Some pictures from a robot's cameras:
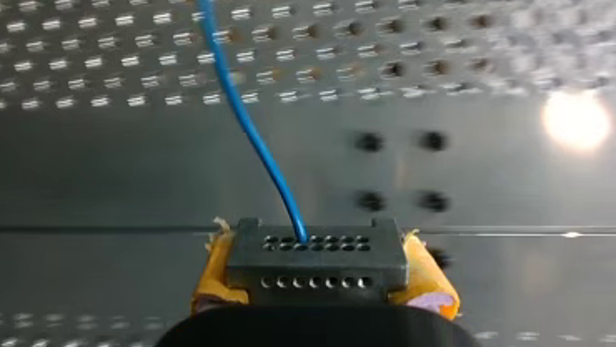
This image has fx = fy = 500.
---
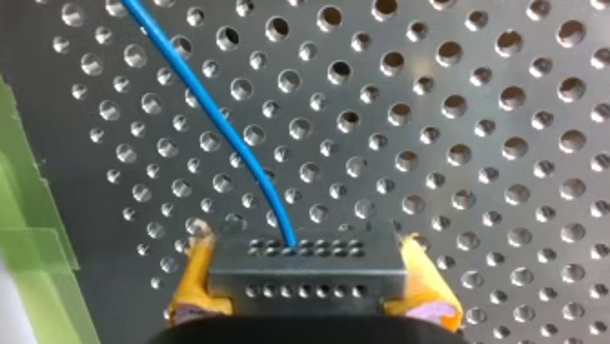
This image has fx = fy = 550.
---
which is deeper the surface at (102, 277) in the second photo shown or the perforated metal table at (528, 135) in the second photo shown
surface at (102, 277) in the second photo shown
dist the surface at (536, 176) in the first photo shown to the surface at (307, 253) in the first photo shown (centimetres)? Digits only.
16
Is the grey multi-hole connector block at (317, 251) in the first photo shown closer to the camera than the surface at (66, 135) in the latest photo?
Yes
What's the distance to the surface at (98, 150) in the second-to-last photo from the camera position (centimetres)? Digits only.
27
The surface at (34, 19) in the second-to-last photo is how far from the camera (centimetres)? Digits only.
26
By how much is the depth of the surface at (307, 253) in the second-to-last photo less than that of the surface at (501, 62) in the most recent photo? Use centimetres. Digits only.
8
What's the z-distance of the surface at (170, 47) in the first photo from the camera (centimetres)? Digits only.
25
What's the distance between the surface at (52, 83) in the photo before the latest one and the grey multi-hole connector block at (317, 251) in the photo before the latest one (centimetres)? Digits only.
21
